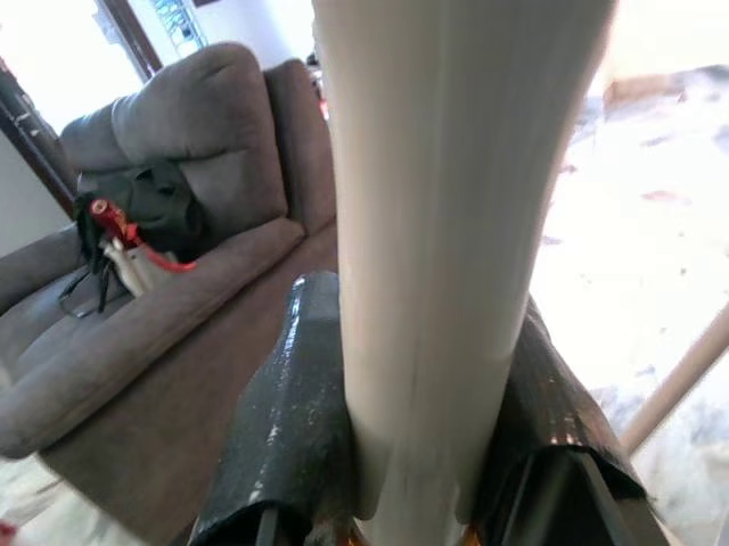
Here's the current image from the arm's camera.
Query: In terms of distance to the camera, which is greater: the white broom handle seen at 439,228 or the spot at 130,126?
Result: spot at 130,126
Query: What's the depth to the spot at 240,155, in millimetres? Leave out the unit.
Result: 917
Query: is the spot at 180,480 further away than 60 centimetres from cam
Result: yes
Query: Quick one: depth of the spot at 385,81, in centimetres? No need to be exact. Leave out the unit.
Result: 6
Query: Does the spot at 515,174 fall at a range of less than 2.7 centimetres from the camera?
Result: no
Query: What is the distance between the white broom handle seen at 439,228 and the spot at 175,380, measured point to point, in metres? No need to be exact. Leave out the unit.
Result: 0.88
